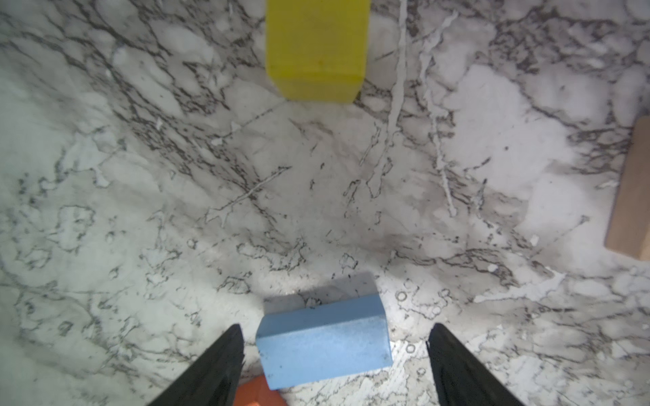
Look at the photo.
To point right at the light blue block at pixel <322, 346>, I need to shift 0.5 cm to the left and 1.3 cm down.
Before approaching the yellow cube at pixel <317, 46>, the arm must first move 0.4 cm to the left and 9.8 cm up.
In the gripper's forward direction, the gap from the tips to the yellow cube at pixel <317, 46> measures 1.7 cm.
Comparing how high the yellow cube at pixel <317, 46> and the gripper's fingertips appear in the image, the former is higher.
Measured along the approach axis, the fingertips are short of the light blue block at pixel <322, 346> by 0.6 cm.
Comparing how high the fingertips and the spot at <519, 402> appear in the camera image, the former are higher.
